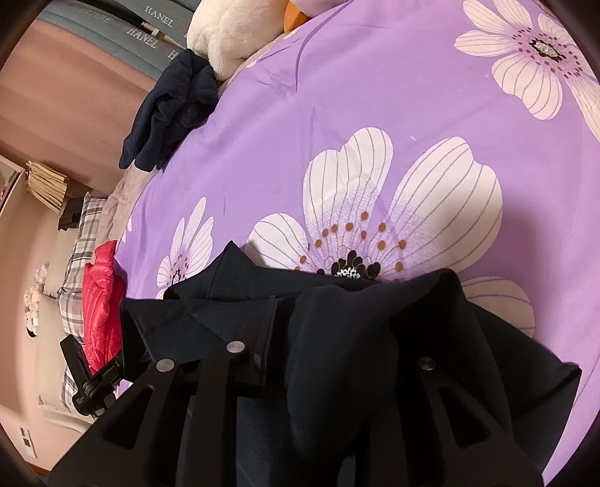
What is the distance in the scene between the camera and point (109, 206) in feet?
2.890

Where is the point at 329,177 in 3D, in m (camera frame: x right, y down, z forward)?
(0.026, -0.055, 0.186)

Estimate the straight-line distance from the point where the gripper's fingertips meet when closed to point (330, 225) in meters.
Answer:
0.068

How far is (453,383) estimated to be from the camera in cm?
5.2

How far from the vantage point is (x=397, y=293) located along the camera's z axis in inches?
3.18

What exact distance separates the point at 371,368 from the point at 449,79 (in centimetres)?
22.1

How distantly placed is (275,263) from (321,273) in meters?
0.048

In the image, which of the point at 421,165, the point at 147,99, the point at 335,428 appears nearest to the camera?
the point at 335,428

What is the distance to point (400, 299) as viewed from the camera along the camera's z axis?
7.7 centimetres

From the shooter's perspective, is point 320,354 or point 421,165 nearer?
point 320,354

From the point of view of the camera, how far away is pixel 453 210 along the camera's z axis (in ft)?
0.364

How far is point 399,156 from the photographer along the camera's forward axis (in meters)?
0.147

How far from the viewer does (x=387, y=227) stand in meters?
0.138

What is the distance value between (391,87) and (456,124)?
3.22 inches

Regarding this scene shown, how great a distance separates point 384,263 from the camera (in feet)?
0.432

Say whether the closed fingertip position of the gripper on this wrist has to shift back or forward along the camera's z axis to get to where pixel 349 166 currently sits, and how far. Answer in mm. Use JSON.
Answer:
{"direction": "forward", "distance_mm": 46}

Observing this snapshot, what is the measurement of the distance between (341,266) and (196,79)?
1.293ft

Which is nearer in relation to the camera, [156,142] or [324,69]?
[324,69]

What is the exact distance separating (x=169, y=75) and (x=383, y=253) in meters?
0.423

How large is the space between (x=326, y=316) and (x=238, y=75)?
1.260ft

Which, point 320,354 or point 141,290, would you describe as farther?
point 141,290

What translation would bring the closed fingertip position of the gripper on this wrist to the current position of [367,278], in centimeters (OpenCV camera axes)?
(4.2, -1.6, 0.6)

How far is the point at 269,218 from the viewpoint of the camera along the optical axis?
0.718ft

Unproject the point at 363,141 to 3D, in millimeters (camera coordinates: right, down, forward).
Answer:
(55, -85, 173)

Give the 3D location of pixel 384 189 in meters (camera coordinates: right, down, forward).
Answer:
(0.060, -0.037, 0.148)

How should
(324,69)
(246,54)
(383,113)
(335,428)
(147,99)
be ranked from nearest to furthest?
(335,428)
(383,113)
(324,69)
(147,99)
(246,54)

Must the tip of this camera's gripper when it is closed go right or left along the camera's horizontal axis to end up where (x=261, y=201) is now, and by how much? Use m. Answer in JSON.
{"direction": "left", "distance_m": 0.039}
